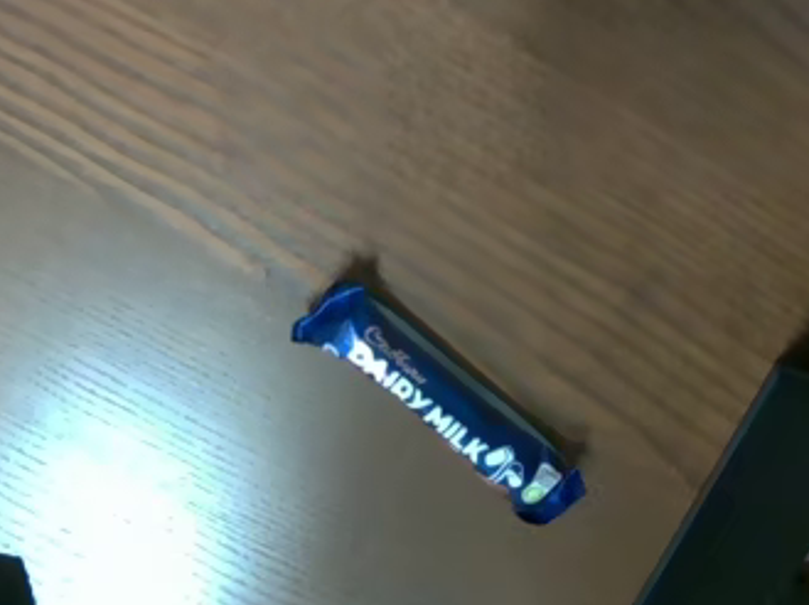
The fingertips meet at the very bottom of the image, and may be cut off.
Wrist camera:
How far should the hand move laterally to line up with the dark blue snack packet near [352, 325]? I need it in centimeters. Digits only. Count right as positive.
Answer:
-1.7
How far in front of the end effector tip, along its axis, is the dark blue snack packet near [352, 325]? I need it in centimeters. Digits only.
Answer:
22.7
